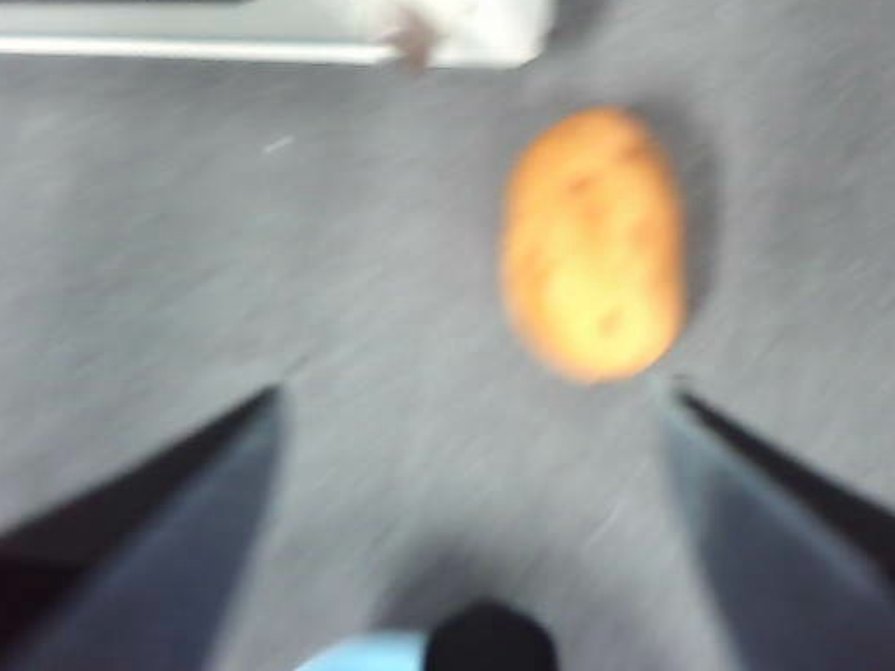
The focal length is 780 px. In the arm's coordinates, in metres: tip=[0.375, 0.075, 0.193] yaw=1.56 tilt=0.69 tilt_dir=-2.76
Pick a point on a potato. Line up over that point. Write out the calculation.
Potato: at (590, 243)
Spot straight below the gripper: (611, 435)
Gap right in the image ≈ 0.001 m
Gap up in the image ≈ 0.060 m
Image right, in the arm's axes = (cos(yaw), sin(yaw)) = (cos(1.56), sin(1.56)) = (0.011, 1.000)
Image up, in the arm's axes = (-sin(yaw), cos(yaw)) = (-1.000, 0.011)
Move = gap right × image right + gap up × image up = 0.001 × (0.011, 1.000) + 0.060 × (-1.000, 0.011) = (-0.060, 0.002) m
Target = tip + move = (0.375, 0.075) + (-0.060, 0.002) = (0.315, 0.077) m
Distance to move = √((-0.060)² + 0.002²) = 0.060 m
Lined up to begin with (within 0.02 m)? 0.060 ≥ 0.02, so no
